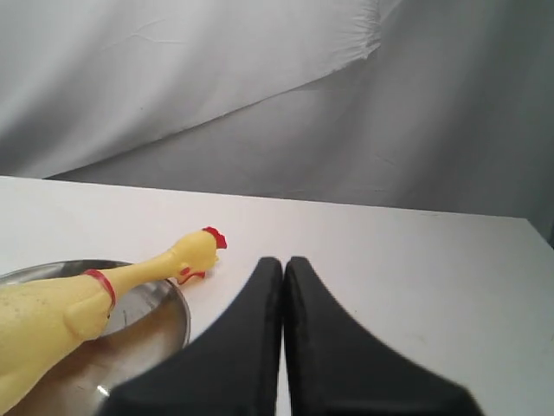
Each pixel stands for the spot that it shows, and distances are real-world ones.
Checking: how far is point (40, 115) from point (347, 339)?

106.1 centimeters

Which is the more distant of point (366, 235) and point (347, 339)?

point (366, 235)

I need to know which is nearer the camera, point (40, 115) or point (466, 216).

point (466, 216)

What's the range from the camera to point (80, 60)?

91.9 centimeters

Find the distance between point (80, 60) and point (466, 216).

82.3 centimeters

Point (425, 217) or point (208, 75): which one is nearer the camera?

point (425, 217)

How much distance lies between point (366, 235) and point (425, 217), point to point?

12.4 centimeters

